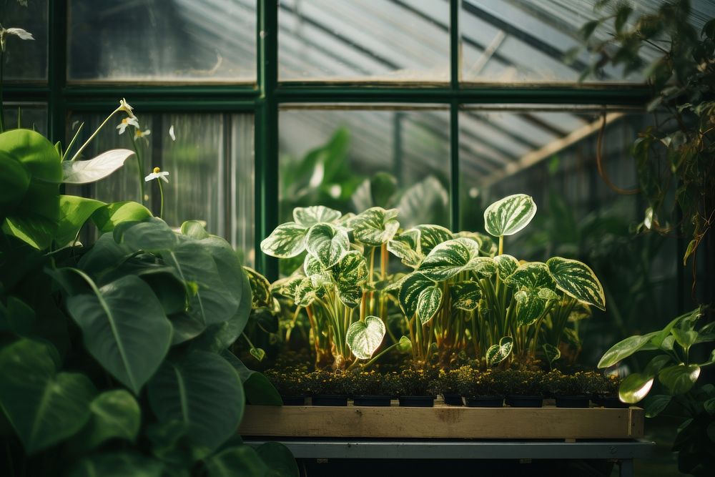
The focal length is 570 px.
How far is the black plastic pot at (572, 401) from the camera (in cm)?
216.8
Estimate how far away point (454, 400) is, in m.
2.18
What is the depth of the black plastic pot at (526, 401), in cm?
213.5
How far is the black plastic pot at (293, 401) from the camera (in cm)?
218.2
